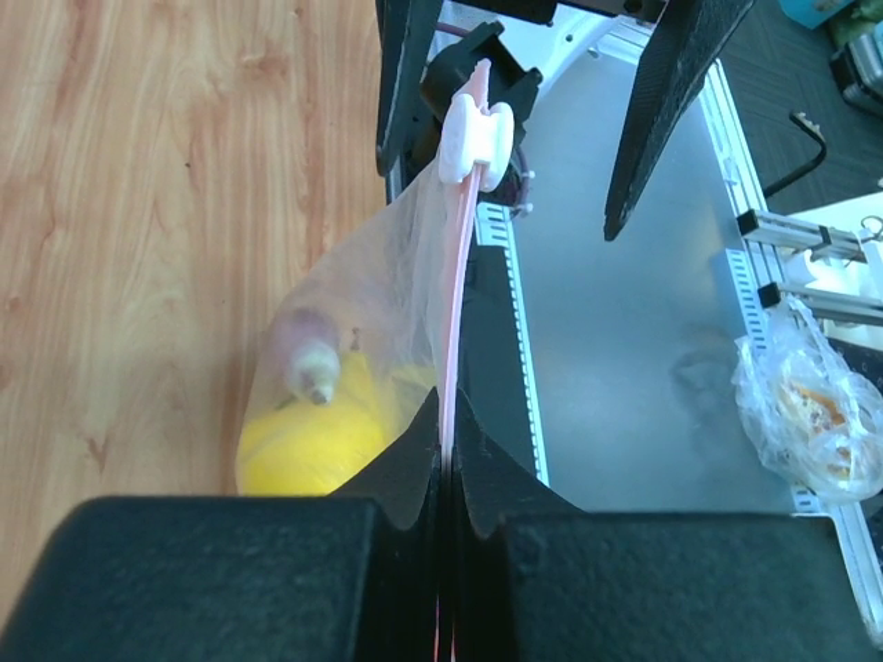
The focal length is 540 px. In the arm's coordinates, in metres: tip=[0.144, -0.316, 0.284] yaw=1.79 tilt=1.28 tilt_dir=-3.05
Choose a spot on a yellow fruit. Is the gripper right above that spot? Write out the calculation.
Yellow fruit: pixel (311, 444)
Where the gripper would land: (294, 498)
Offset right in the image: about -0.017 m, after correcting for the viewing angle (in raw pixels, the point is right of the landing spot)
Offset up in the image: about 0.009 m
Image right, in the arm's axes = (cos(yaw), sin(yaw)) = (cos(1.79), sin(1.79)) = (-0.217, 0.976)
Image up, in the arm's axes = (-sin(yaw), cos(yaw)) = (-0.976, -0.217)
Move = offset right * image right + offset up * image up = -0.017 * (-0.217, 0.976) + 0.009 * (-0.976, -0.217) = (-0.005, -0.019) m
New position = tip + move = (0.144, -0.316) + (-0.005, -0.019) = (0.139, -0.335) m
Distance to move = sqrt((-0.005)^2 + (-0.019)^2) = 0.01965 m
Lined up (within 0.02 m)? 0.01965 < 0.02, so yes
